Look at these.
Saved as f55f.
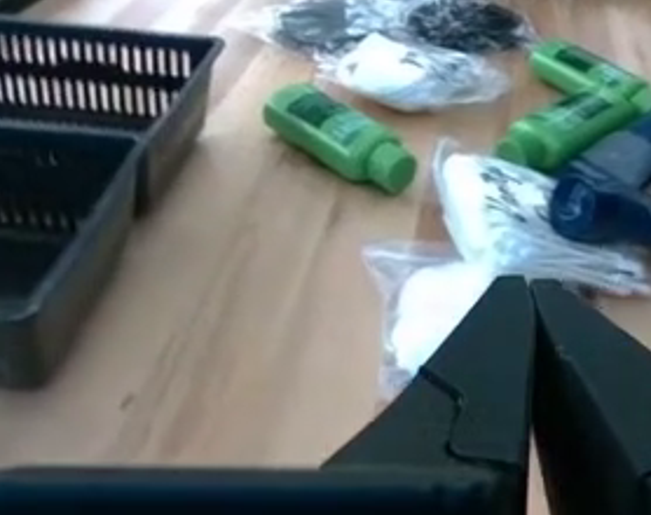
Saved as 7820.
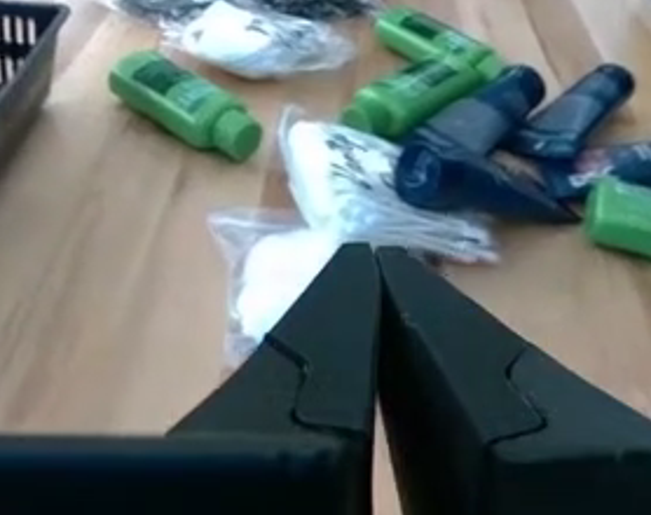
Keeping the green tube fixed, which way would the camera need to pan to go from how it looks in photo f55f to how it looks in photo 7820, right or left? right
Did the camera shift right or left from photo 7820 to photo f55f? left
